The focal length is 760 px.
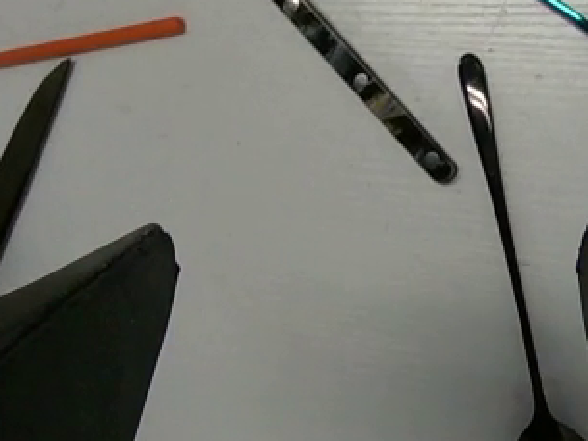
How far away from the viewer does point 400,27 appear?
12.77 inches

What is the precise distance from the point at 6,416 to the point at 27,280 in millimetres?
325

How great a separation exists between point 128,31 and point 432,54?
14.7 cm

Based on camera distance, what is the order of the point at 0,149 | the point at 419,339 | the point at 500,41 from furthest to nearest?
the point at 0,149 > the point at 419,339 > the point at 500,41

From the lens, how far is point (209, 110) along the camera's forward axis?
36.0cm

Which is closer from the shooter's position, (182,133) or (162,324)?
(162,324)

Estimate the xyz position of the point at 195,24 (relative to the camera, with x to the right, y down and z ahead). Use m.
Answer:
(-0.046, -0.092, 0.358)

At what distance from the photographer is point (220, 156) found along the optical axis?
36.1cm

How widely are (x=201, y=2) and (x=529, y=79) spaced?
15.6 centimetres

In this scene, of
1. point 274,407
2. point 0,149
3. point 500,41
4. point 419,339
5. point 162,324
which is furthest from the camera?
point 0,149

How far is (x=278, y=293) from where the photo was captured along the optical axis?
0.358 meters

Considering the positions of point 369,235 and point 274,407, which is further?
point 274,407

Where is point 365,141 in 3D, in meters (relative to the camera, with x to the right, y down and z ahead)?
(0.032, -0.035, 0.335)

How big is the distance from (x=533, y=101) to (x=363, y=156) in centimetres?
7.9

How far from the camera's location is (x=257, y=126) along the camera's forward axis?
0.353 metres

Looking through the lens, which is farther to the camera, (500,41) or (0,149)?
(0,149)

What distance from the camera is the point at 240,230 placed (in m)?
0.361

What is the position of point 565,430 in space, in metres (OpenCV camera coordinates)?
(0.115, 0.089, 0.313)

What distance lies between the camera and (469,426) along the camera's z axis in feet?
1.092

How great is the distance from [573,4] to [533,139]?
0.194 feet

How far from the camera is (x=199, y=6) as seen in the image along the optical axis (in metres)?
0.356

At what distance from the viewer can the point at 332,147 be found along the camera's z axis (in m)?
0.341

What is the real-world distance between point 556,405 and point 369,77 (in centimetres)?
16.3
